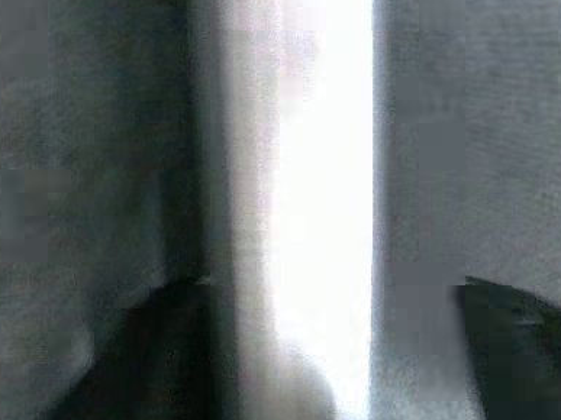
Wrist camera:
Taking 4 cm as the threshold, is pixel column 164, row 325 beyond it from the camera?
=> Yes
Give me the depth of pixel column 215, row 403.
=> 7.9 cm
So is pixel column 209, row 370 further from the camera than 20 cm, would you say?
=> No
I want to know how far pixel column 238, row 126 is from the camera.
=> 7.0 cm
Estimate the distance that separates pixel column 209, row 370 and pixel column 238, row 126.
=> 3.3 cm
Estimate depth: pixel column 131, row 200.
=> 8.4 cm
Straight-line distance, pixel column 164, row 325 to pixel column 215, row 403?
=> 1.5 cm
